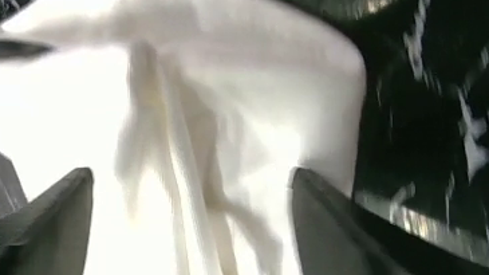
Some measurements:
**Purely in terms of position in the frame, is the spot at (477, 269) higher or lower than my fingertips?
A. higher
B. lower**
B

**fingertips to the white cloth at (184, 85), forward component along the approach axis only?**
2.0 cm

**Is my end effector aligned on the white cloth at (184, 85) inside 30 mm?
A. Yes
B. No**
A

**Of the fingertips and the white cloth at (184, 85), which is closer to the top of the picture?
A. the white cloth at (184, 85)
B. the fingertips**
A

